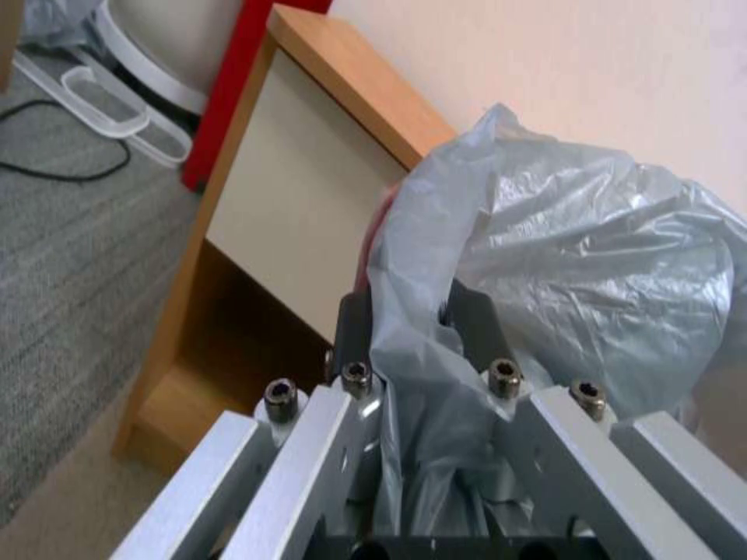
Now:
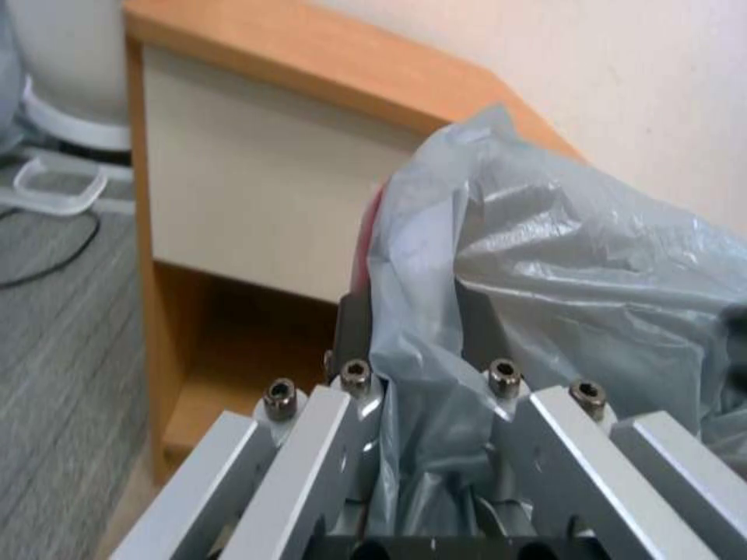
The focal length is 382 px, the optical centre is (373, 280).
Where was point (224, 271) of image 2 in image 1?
[269, 285]
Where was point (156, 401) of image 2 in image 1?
[147, 371]
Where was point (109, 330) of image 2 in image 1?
[108, 268]
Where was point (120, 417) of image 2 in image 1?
[94, 362]
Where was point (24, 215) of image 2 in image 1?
[61, 112]
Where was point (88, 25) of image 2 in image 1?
out of view
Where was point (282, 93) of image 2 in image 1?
[389, 160]
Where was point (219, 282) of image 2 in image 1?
[231, 278]
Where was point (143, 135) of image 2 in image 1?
[244, 124]
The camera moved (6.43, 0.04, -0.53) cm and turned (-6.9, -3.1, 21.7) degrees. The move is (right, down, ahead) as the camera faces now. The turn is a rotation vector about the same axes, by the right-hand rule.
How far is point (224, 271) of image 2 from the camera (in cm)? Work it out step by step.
Same point in image 1: (269, 285)
Lens distortion: small
Without the rotation = (269, 285) rotated by (6.9, 3.1, -21.7) degrees = (291, 274)
Shift in x = 291 - 224 = 67 px
Pixels from centre = 291 - 373 = -82 px
Depth = (focal length * move right - pixels from centre * move ahead) / shift = (382 * 6.43 - (-82) * (-0.53)) / 67 = (2456.26 - 43.46) / 67 = 2412.8 / 67 = 36.0 cm
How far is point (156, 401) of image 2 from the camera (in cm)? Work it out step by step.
Same point in image 1: (147, 371)
Lens distortion: small, but non-square pixels can throw off triangulation
Depth by eye: about 43.4 cm
